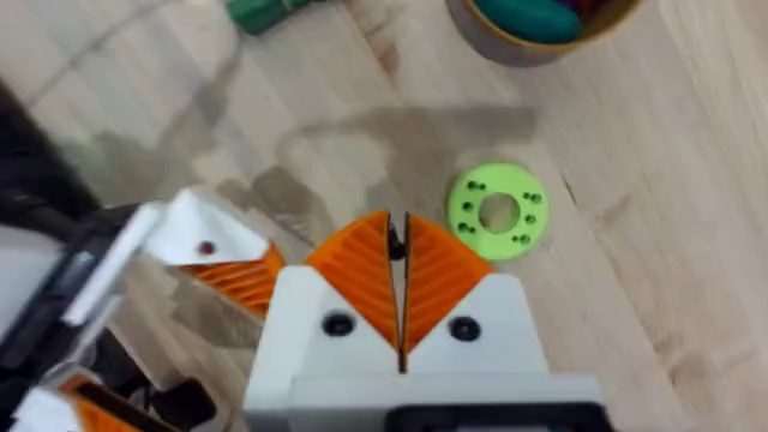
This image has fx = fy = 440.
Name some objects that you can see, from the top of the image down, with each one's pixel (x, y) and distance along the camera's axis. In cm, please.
brown bowl: [489, 40]; 33.6 cm
green object: [474, 186]; 39.4 cm

